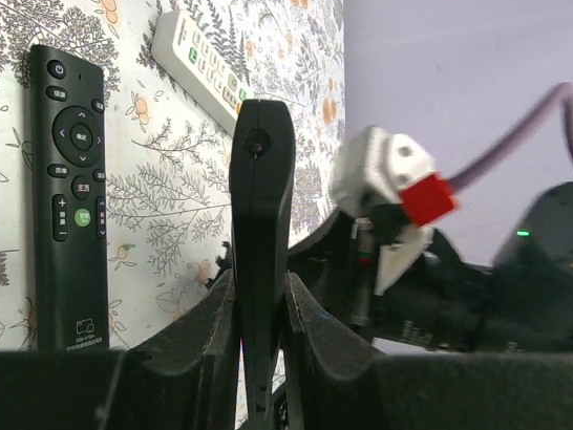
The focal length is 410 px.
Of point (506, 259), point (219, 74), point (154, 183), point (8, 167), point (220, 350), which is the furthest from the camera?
point (219, 74)

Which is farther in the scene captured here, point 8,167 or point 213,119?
point 213,119

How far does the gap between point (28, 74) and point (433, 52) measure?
0.69 meters

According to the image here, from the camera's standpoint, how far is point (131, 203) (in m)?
0.25

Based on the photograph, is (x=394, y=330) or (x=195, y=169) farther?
(x=195, y=169)

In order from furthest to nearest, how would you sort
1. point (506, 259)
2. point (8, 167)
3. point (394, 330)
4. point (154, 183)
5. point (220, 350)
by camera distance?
1. point (154, 183)
2. point (394, 330)
3. point (506, 259)
4. point (8, 167)
5. point (220, 350)

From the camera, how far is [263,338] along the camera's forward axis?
11.4 cm

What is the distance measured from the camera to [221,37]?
1.157 feet

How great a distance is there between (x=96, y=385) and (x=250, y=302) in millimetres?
71

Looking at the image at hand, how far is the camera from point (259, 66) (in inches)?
16.59

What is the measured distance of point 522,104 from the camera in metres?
0.69

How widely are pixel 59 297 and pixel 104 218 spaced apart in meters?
0.05

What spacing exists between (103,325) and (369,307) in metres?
0.14

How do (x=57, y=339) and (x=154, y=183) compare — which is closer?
(x=57, y=339)

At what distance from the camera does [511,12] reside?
2.258 feet

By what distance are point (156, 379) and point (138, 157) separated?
23.6 cm

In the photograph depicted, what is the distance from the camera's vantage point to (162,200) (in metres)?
0.28

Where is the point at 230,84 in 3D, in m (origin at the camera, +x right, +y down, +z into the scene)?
(-0.044, -0.102, 0.324)

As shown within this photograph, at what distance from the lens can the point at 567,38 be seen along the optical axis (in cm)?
66.2

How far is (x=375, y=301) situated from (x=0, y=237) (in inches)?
7.31

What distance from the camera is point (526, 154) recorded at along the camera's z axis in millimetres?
686

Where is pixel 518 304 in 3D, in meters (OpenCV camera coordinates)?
(0.113, 0.044, 0.203)

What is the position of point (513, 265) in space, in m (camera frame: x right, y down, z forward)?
(0.106, 0.024, 0.196)
